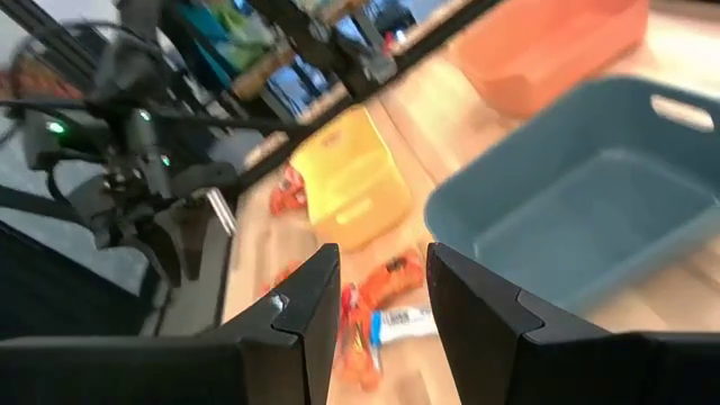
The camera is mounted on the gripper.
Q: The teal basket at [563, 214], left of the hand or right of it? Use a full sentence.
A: Relative to the end effector, the teal basket at [563, 214] falls on the right.
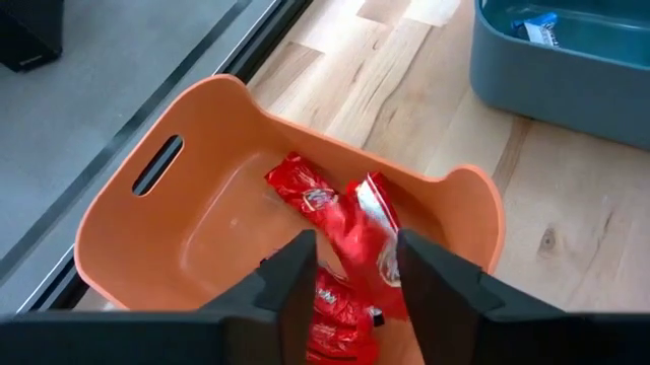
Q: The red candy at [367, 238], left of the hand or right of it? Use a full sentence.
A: Relative to the end effector, the red candy at [367, 238] falls on the right.
